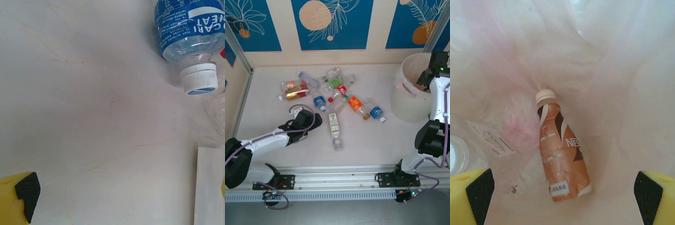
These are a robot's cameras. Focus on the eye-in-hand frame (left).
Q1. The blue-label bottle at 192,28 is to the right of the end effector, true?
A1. yep

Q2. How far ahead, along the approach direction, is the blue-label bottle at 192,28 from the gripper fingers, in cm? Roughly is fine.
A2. 10 cm

